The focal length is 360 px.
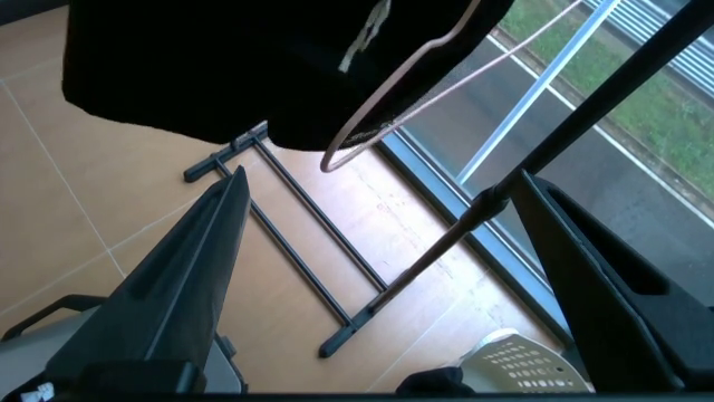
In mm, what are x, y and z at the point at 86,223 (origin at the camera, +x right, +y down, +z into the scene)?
(-773, 68, 1052)

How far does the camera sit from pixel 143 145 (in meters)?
1.182

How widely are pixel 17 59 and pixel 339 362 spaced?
1497 millimetres

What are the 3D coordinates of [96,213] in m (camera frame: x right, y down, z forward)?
(-0.754, 0.039, 1.067)

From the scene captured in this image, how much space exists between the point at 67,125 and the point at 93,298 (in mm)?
700

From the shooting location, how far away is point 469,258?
1206 mm

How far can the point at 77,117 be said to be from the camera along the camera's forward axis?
3.932 ft

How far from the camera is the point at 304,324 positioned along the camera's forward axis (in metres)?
1.052

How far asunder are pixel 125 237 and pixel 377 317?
0.776m

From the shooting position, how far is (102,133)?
46.46 inches

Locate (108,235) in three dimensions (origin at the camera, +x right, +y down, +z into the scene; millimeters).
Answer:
(-704, 100, 1046)

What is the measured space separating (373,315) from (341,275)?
0.518ft

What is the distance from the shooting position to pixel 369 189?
127.5cm

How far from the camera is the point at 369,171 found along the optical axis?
4.287 ft

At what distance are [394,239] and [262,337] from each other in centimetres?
50.7

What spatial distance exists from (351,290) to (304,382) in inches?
11.28

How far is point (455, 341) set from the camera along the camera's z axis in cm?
108.7

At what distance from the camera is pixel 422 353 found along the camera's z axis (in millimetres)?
1059
